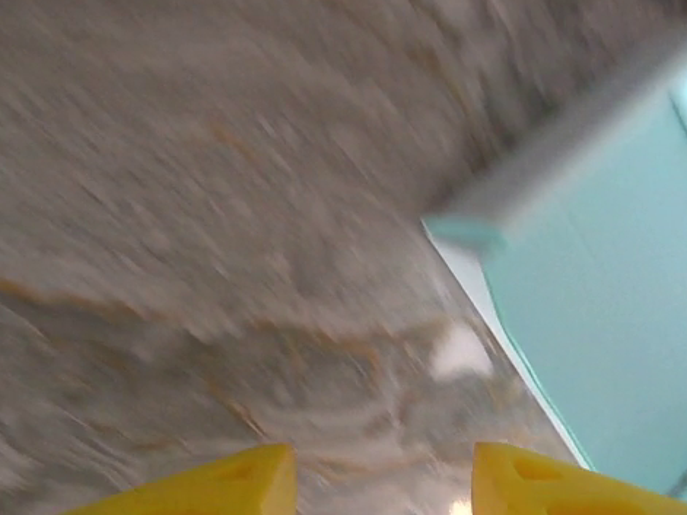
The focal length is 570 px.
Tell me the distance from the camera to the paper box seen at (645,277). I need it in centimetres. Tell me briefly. I'd say 19.7 cm.
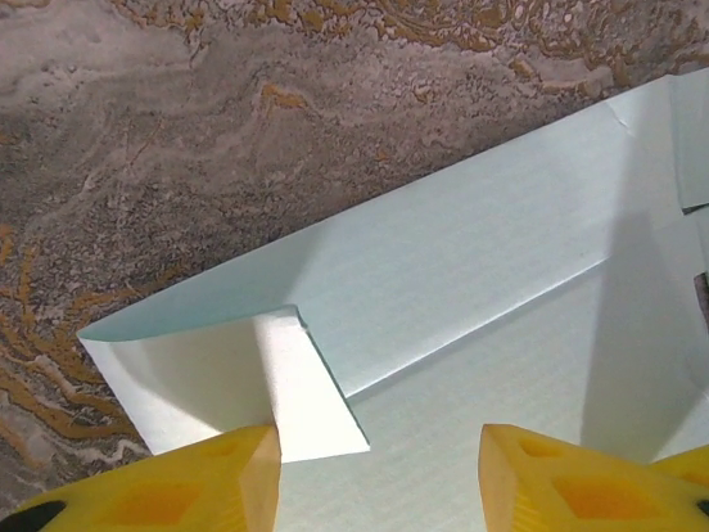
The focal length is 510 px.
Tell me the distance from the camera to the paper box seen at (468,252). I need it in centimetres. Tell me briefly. I'd say 11.8 cm.
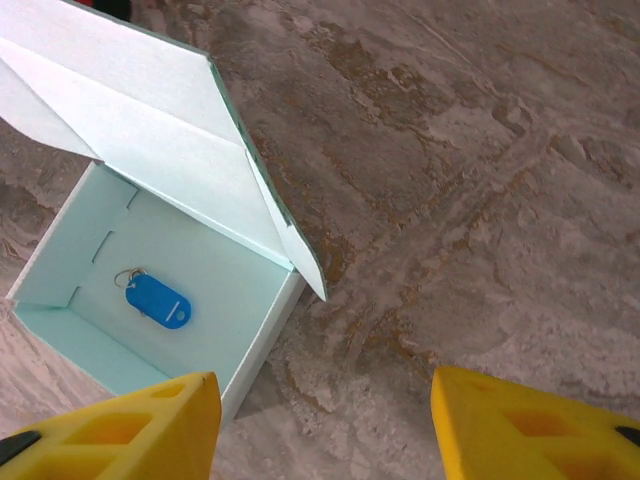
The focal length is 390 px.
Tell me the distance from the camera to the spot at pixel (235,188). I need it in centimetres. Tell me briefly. I'd say 15.7 cm.
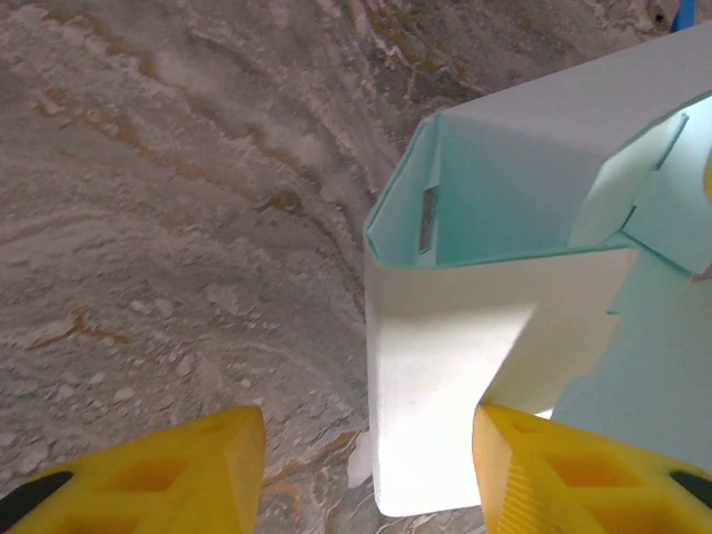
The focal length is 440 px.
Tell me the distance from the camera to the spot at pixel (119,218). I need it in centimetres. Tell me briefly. I'd say 11.0 cm.
